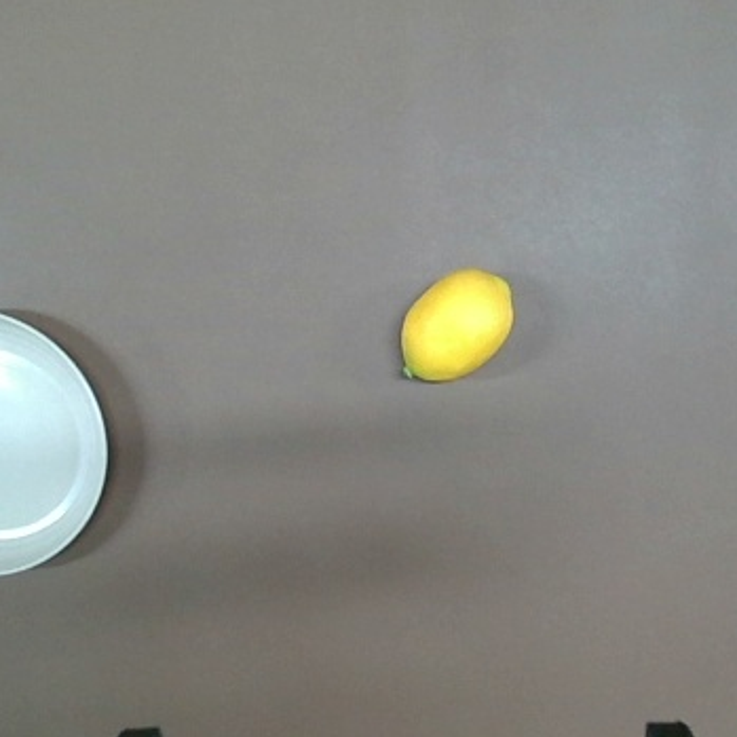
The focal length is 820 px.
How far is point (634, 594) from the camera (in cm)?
61.8
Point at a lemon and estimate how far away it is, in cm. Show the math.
Location: (459, 324)
Endpoints: (402, 325), (509, 325)
Span in the image = 509 - 402 = 107 px
Physical span: about 7.3 cm
Distance = focal length * physical span / span in the image = 820 * 7.3 / 107 = 55.9 cm
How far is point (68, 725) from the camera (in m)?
0.641
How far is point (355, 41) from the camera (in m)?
0.562
